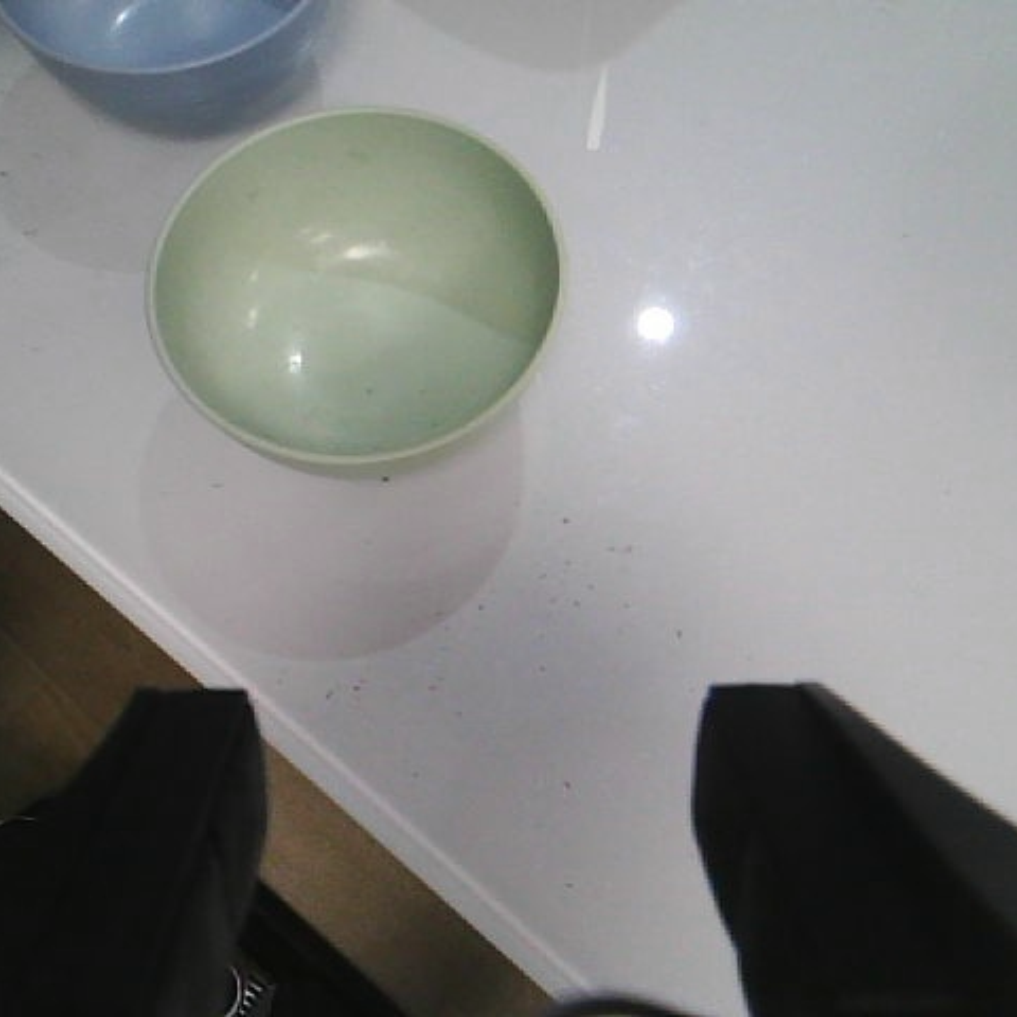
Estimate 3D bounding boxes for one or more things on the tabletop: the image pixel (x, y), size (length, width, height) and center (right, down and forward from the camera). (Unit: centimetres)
1. green bowl: [348, 287]; [12.7, 10.4, 6.3]; [-4.9, -7.2, 36.0] cm

